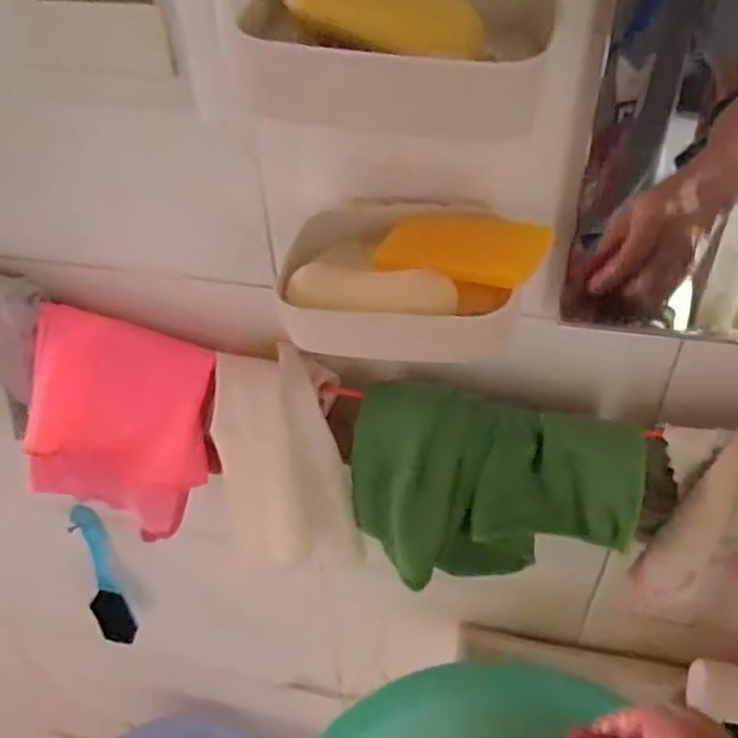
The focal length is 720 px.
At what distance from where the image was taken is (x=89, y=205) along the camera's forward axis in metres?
0.626

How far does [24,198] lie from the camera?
593 millimetres

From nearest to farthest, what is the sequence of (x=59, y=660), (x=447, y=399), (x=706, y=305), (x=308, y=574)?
(x=447, y=399), (x=308, y=574), (x=59, y=660), (x=706, y=305)

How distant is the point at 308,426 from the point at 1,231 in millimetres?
333

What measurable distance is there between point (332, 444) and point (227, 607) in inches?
20.99

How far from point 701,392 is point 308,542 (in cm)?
27.3

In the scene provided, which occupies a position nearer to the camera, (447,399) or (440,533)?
(447,399)

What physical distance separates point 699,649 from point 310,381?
41.0 centimetres

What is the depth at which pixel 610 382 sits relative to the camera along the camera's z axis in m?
0.461

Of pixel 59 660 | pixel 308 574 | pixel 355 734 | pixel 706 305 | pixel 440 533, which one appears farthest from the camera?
pixel 706 305

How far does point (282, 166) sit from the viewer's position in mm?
411

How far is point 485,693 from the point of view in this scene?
570 millimetres

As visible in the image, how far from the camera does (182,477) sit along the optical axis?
0.501 meters

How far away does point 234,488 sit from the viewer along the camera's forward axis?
1.518ft

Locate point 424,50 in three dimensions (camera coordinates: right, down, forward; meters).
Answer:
(0.022, -0.126, 0.285)

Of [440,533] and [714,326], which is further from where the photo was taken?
[714,326]

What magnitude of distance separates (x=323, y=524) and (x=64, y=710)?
1197mm

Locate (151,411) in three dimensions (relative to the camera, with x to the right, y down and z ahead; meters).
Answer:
(-0.146, 0.029, 0.481)

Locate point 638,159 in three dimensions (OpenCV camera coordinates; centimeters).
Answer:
(32.3, -25.1, 86.0)

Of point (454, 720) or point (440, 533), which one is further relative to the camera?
point (454, 720)

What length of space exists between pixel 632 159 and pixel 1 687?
1445 mm

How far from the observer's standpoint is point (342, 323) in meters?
0.363

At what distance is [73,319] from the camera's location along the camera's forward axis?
463 millimetres
